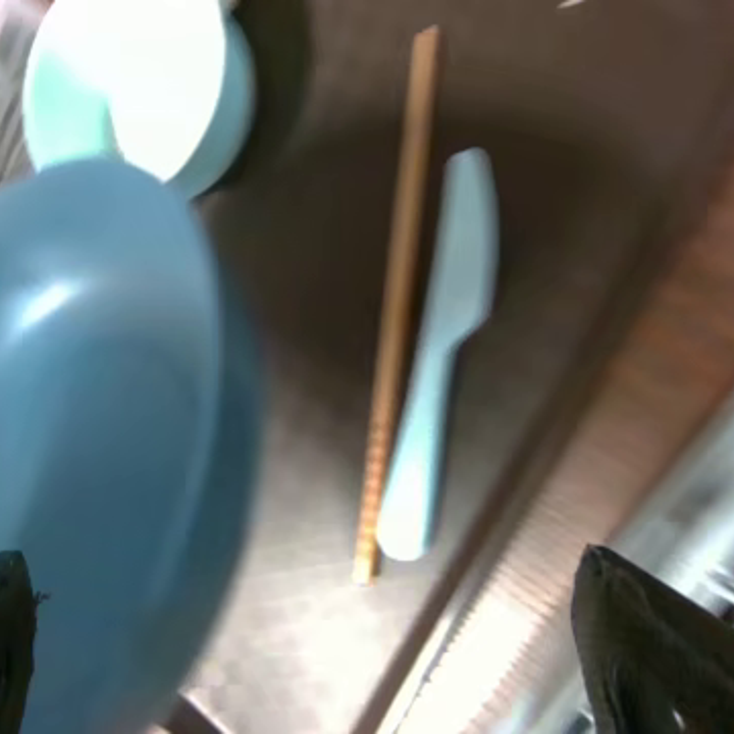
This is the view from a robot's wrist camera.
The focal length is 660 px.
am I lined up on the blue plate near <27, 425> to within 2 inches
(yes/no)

No.

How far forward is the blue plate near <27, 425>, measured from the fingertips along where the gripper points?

Measured along the approach axis, the fingertips are short of the blue plate near <27, 425> by 11.2 centimeters.

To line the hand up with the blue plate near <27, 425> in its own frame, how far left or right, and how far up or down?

Aligning the claw with the blue plate near <27, 425> in the gripper's own frame takes 9.1 centimeters left and 3.5 centimeters down.

